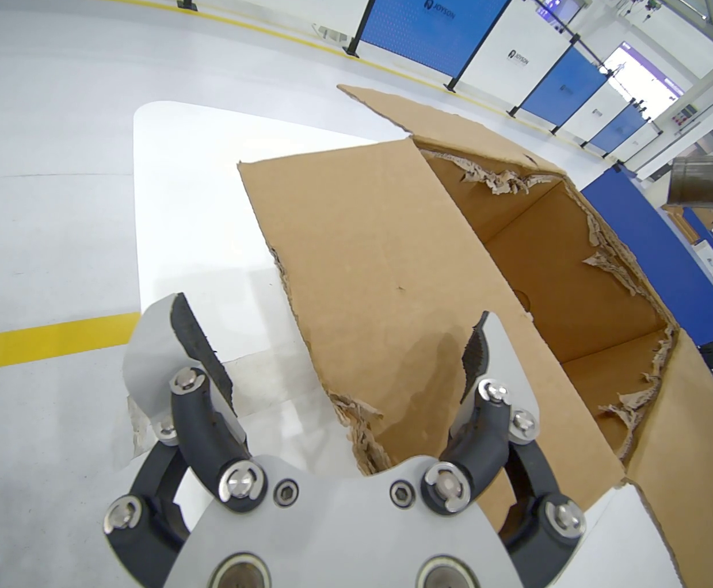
The table located at <186, 163> closer than 28 in to the lens? Reply YES or NO.
YES.
Ranking the spot at pixel <420, 92> and the spot at pixel <115, 324> by distance from the camera, which comes out farther?
spot at pixel <420, 92>
Report the depth value at the spot at pixel <119, 86>. (Unit: inches) Number only.
47.1
In this picture, how far from the camera is the spot at pixel <95, 146>? (Unit: inches) Number only.
39.1
For this image, determine the depth of the spot at pixel <374, 331>. (Unit: inches) Number only.
4.8
So how far is the spot at pixel <64, 449> from the spot at pixel <374, 331>? (Unit: inches) Number only.
36.5
